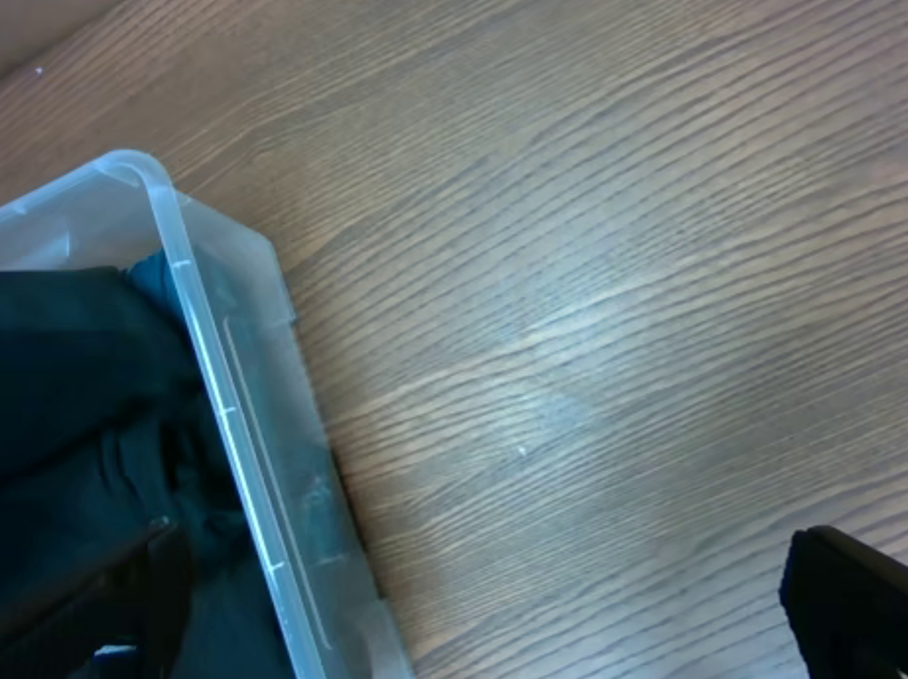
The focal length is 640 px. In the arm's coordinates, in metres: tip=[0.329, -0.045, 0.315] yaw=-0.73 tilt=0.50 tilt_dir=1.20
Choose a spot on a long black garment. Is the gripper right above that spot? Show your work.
Long black garment: at (71, 432)
Going straight down, the gripper lands at: (585, 396)
Offset right in the picture ≈ -0.292 m
Offset up in the picture ≈ -0.019 m
Picture right, in the arm's axes = (cos(yaw), sin(yaw)) = (cos(-0.73), sin(-0.73)) = (0.745, -0.667)
Picture up, in the arm's axes = (-sin(yaw), cos(yaw)) = (0.667, 0.745)
Move = offset right × picture right + offset up × picture up = -0.292 × (0.745, -0.667) + (-0.019) × (0.667, 0.745) = (-0.230, 0.181) m
New position = tip + move = (0.329, -0.045) + (-0.230, 0.181) = (0.099, 0.136) m
Distance to move = √((-0.230)² + 0.181²) = 0.293 m
Lined up (within 0.02 m)? 0.293 ≥ 0.02, so no
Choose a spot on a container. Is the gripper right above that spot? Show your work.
Container: at (111, 215)
Going straight down, the gripper lands at: (585, 396)
Offset right in the picture ≈ -0.272 m
Offset up in the picture ≈ 0.109 m
Picture right, in the arm's axes = (cos(yaw), sin(yaw)) = (cos(-0.73), sin(-0.73)) = (0.745, -0.667)
Picture up, in the arm's axes = (-sin(yaw), cos(yaw)) = (0.667, 0.745)
Move = offset right × picture right + offset up × picture up = -0.272 × (0.745, -0.667) + 0.109 × (0.667, 0.745) = (-0.130, 0.263) m
New position = tip + move = (0.329, -0.045) + (-0.130, 0.263) = (0.199, 0.218) m
Distance to move = √((-0.130)² + 0.263²) = 0.293 m
Lined up (within 0.02 m)? 0.293 ≥ 0.02, so no
